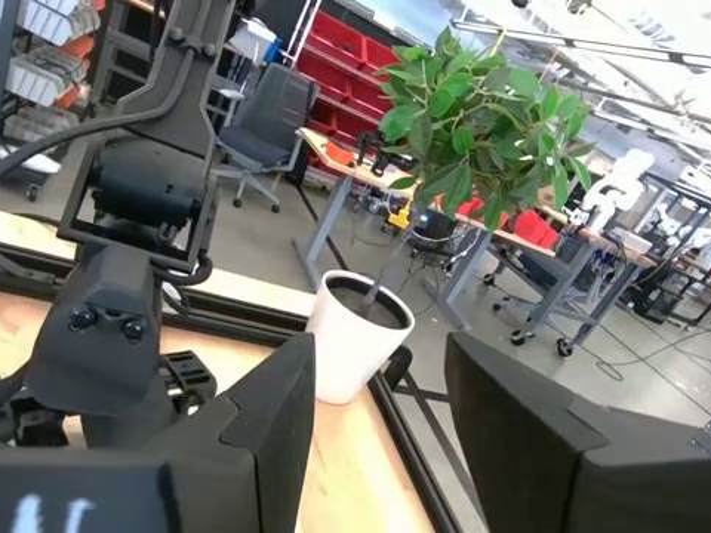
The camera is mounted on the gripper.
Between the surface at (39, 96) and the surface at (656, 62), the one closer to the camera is the surface at (39, 96).
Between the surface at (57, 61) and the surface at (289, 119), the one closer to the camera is the surface at (57, 61).
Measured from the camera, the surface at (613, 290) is 3.63 meters away.
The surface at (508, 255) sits 3.82 meters from the camera.
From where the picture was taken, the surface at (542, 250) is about 3.40 meters away.
